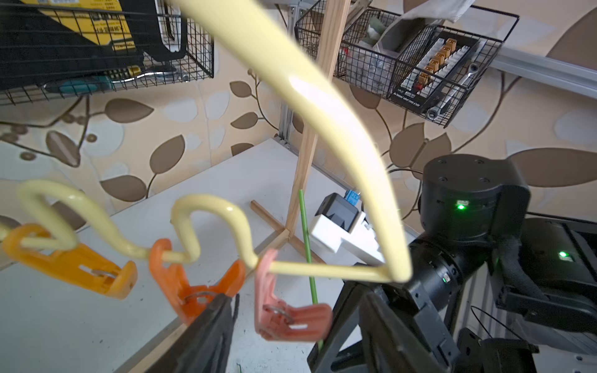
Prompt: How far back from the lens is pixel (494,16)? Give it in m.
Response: 0.370

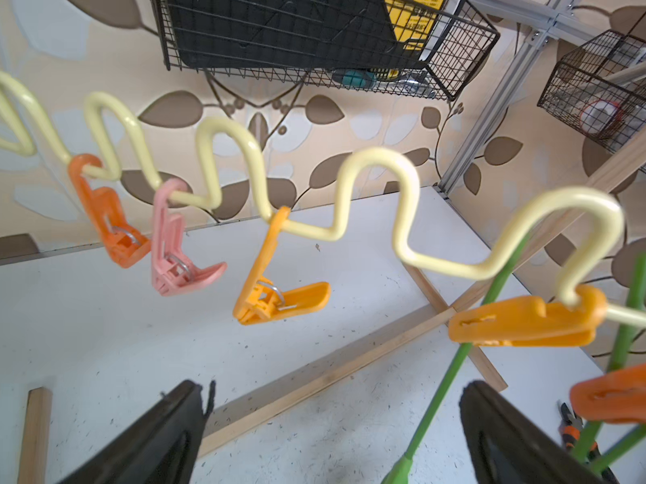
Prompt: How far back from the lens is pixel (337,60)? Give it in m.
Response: 0.269

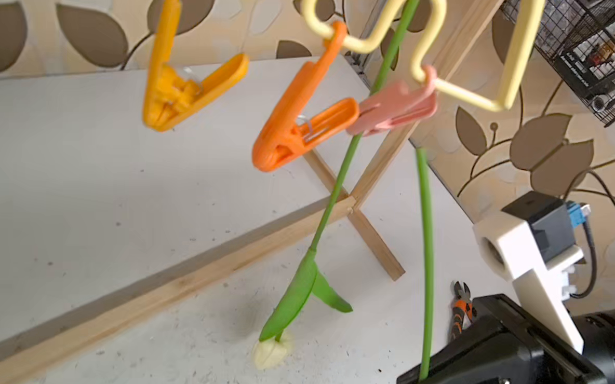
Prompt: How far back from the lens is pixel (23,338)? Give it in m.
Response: 0.375

